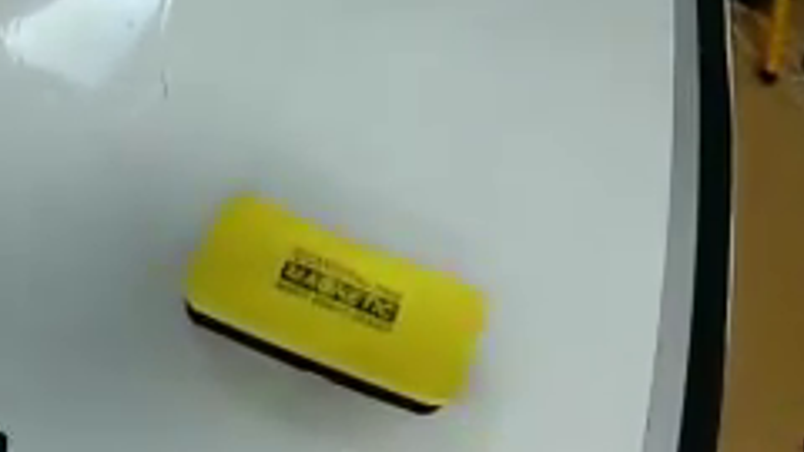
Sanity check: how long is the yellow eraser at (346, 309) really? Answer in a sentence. I'd say 11.0 cm.
